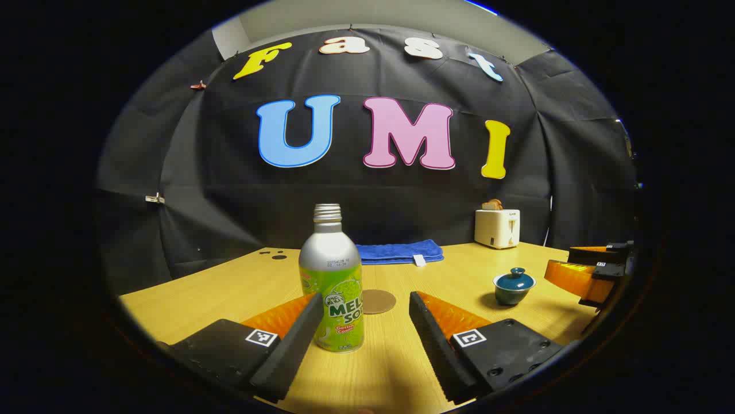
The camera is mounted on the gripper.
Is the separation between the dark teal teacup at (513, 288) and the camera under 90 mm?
No.
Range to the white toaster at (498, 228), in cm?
~58.1 cm.
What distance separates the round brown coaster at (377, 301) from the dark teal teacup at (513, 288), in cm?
~22.7 cm.
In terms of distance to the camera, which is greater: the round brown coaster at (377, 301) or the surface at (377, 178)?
The surface at (377, 178).
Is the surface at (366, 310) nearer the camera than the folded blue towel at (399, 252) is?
Yes.
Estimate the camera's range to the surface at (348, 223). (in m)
~0.646 m.
